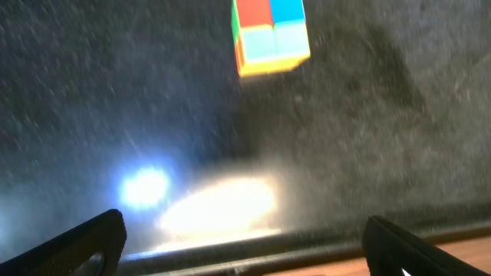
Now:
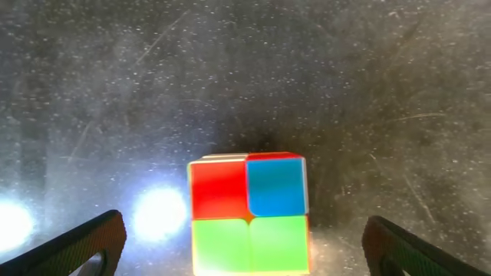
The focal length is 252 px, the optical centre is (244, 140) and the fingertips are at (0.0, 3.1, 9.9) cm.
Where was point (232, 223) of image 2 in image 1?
[263, 28]
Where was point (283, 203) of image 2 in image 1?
[290, 11]
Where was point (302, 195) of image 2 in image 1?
[301, 5]
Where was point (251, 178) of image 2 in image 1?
out of view
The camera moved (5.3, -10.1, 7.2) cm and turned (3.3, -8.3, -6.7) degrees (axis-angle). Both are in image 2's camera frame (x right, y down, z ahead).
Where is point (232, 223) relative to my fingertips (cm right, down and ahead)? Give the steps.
In image 1: (263, 28)
Lens distortion: small
Corrected for the turn = (263, 28) rotated by (-3.3, 8.3, 6.7) degrees = (312, 47)
Parallax in y = 47 - 223 = -176 px
Pixels from centre = 47 - 140 = -93 px
Depth = (focal length * move down - pixels from centre * move ahead) / parallax = (252 * (-10.1) - (-93) * 7.2) / (-176) = (-2545.2 - (-669.6)) / (-176) = -1875.6 / (-176) = 10.7 cm
Right of the camera = (x - centre x) * depth / focal length = (232 - 244) * 10.7 / 252 = -0.5 cm
Down from the camera = (y - centre y) * depth / focal length = (223 - 140) * 10.7 / 252 = 3.5 cm
Offset = (right, down, depth) - fingertips = (-0.5, 3.5, 10.7) - (0.0, 3.1, 9.9) = (-0.5, 0.4, 0.8) cm
Between the fingers? yes
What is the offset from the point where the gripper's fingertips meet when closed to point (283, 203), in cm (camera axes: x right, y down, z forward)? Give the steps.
In image 1: (290, 11)
Lens distortion: small
Corrected for the turn = (290, 11) rotated by (-3.3, 8.3, 6.7) degrees = (342, 32)
Parallax in y = 32 - 203 = -171 px
Pixels from centre = 32 - 140 = -108 px
Depth = (focal length * move down - pixels from centre * move ahead) / parallax = (252 * (-10.1) - (-108) * 7.2) / (-171) = (-2545.2 - (-777.6)) / (-171) = -1767.6 / (-171) = 10.3 cm
Right of the camera = (x - centre x) * depth / focal length = (283 - 244) * 10.3 / 252 = 1.6 cm
Down from the camera = (y - centre y) * depth / focal length = (203 - 140) * 10.3 / 252 = 2.6 cm
Offset = (right, down, depth) - fingertips = (1.6, 2.6, 10.3) - (0.0, 3.1, 9.9) = (1.6, -0.5, 0.4) cm
Between the fingers? maybe
